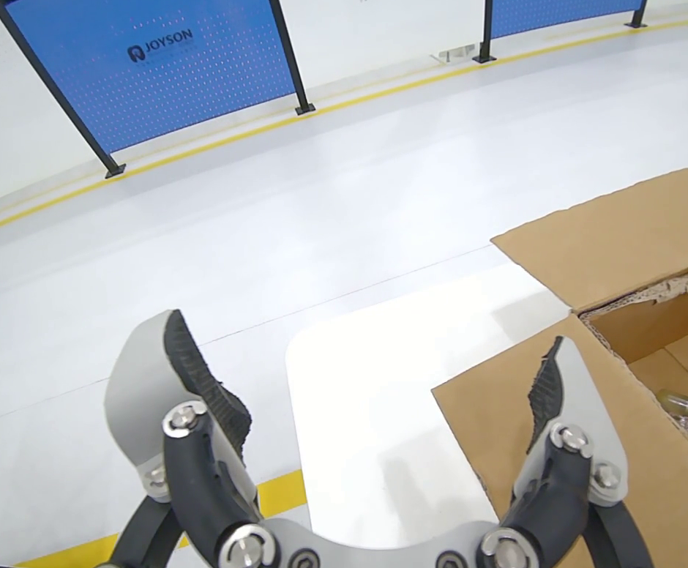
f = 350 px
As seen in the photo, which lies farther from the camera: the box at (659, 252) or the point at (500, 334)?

The point at (500, 334)

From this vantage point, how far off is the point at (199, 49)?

About 2.34m

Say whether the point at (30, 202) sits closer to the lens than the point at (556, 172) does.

No

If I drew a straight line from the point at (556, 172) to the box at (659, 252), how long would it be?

About 1.68m

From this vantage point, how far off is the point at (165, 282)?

About 1.67m

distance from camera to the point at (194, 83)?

About 2.45m

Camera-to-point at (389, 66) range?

About 2.63m

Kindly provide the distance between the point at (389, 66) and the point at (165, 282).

About 2.14m

